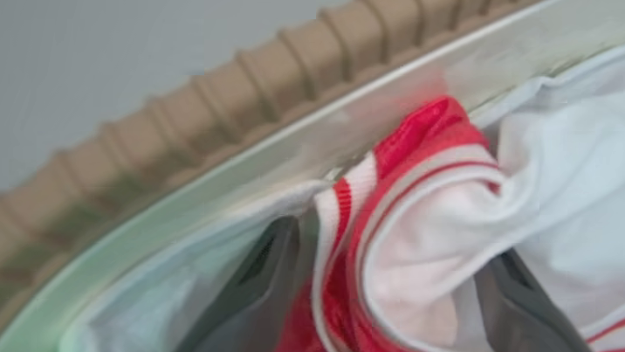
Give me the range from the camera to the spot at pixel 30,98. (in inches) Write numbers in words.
eight inches

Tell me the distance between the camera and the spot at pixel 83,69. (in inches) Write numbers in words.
nine inches

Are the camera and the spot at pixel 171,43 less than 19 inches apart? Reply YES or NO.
YES

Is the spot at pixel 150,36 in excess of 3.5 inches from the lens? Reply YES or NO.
YES

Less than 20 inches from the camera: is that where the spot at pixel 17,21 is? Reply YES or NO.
YES

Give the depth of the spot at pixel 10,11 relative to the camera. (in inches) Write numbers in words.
nine inches

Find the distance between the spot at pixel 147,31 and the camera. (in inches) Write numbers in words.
nine inches

